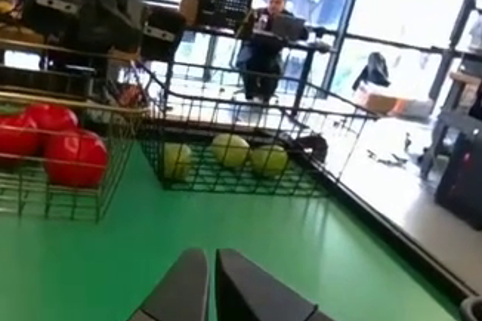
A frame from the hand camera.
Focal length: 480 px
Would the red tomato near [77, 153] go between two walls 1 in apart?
nope
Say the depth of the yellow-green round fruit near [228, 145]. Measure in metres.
approx. 0.704 m
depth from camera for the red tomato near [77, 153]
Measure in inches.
approx. 21.3 in
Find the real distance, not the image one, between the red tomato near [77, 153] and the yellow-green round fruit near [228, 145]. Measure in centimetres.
approx. 25.0 cm
